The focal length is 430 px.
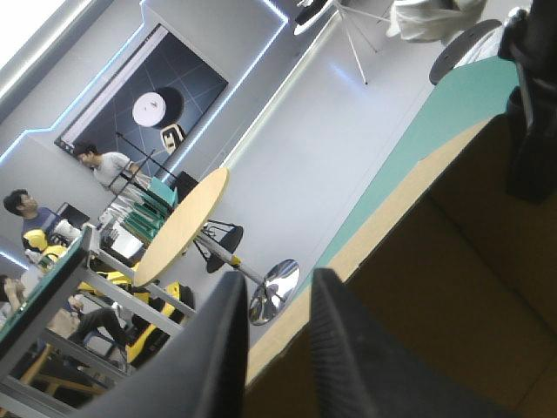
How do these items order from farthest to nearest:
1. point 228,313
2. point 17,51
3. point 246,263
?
1. point 17,51
2. point 246,263
3. point 228,313

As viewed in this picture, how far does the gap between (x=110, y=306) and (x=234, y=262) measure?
2.424m

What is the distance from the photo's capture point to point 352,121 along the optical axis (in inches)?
141.16

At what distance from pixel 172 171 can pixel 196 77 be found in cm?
127.8

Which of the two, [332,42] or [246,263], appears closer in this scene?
[246,263]

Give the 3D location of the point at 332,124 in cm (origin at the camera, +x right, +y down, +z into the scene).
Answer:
(52.0, -57.9, 390.5)

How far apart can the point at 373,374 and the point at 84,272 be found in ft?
7.245

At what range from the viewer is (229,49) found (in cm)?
559.9

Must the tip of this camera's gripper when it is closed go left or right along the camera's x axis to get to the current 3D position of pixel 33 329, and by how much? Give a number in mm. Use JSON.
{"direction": "left", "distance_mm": 1102}

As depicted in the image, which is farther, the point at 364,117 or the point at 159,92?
the point at 159,92

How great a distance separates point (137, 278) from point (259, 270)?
2.924ft

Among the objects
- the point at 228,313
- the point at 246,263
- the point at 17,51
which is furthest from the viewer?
the point at 17,51

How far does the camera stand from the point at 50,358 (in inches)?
143.90

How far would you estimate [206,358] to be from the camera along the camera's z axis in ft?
0.245

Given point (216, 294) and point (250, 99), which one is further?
point (250, 99)

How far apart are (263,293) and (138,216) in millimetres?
1559

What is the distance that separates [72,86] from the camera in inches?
219.36

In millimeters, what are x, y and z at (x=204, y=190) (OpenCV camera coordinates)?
(-445, 16, 2708)

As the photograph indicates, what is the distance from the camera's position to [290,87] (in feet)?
17.652

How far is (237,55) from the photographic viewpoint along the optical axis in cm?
562.7

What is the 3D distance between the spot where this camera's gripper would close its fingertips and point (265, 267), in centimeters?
303.5

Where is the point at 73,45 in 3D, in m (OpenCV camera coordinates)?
(-2.554, -1.807, 5.524)

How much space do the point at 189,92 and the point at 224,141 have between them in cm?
79.6

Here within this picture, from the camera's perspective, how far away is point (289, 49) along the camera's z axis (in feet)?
18.494

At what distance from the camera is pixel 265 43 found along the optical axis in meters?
5.644

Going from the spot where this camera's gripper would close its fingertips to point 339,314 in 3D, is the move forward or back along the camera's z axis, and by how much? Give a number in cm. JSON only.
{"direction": "back", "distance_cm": 3.0}

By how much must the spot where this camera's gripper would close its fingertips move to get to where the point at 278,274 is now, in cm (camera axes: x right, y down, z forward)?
(2.0, 54.4, 272.2)
